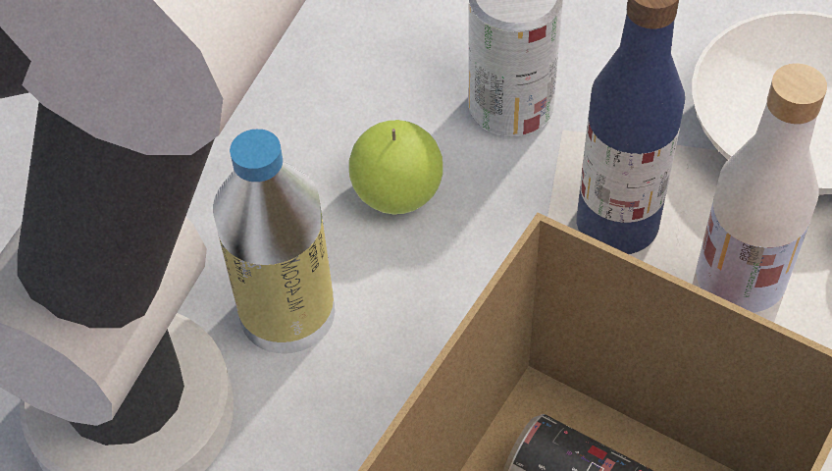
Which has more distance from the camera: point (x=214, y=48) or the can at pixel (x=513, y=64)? the can at pixel (x=513, y=64)
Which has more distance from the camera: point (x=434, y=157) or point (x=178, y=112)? point (x=434, y=157)
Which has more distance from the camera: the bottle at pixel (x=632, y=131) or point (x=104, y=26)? the bottle at pixel (x=632, y=131)
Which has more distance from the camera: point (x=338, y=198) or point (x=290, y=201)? point (x=338, y=198)
